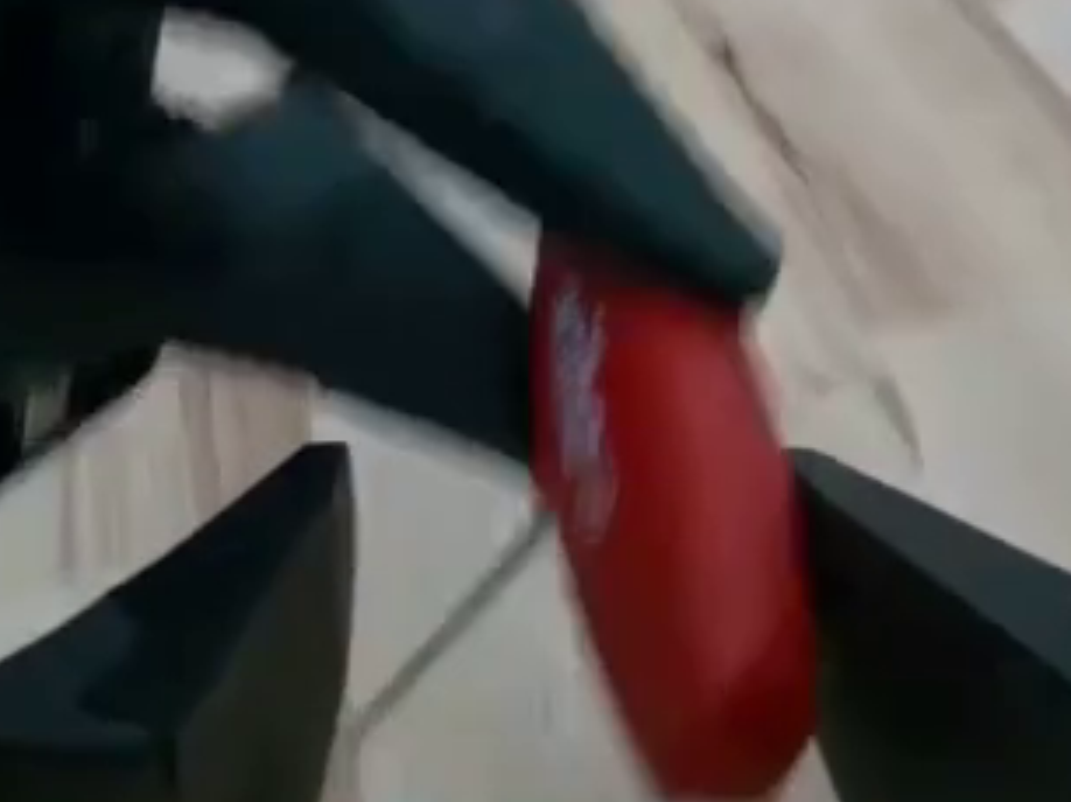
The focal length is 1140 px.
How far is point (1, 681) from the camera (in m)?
0.062
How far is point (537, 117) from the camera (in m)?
0.098
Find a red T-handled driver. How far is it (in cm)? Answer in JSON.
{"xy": [666, 478], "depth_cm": 8.9}
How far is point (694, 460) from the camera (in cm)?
8.9
